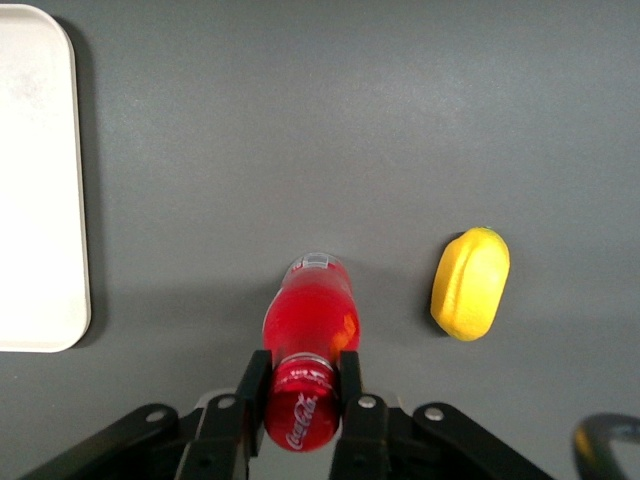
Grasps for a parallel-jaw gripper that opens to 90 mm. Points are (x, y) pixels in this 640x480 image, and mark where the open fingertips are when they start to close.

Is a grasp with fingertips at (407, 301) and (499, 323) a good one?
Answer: Yes

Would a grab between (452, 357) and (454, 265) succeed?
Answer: No

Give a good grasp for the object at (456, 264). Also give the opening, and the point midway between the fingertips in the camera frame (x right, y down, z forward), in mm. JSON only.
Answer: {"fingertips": [[409, 263], [515, 295]], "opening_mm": 85, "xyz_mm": [104, 30, 291]}

